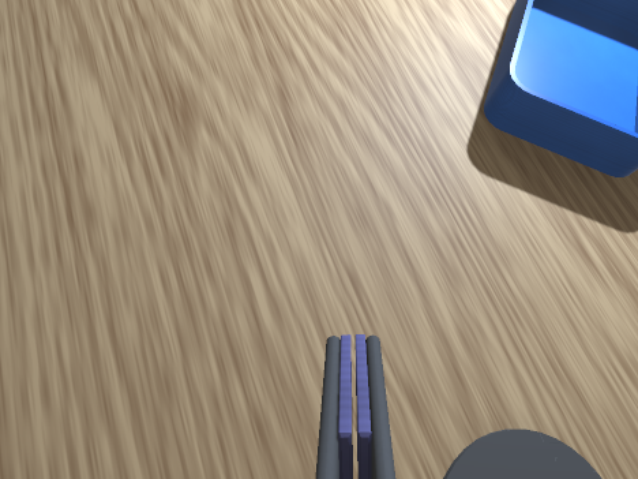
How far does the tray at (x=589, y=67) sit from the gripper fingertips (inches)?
Distance is 14 in.
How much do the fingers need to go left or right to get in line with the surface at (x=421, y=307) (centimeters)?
Roughly 4 cm to the right.
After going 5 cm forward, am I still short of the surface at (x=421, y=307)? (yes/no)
Yes.
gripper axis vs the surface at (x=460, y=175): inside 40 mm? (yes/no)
No.
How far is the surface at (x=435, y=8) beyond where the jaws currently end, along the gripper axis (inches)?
Roughly 12 in ahead of the tips.
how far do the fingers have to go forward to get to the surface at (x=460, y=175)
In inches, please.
Approx. 8 in.
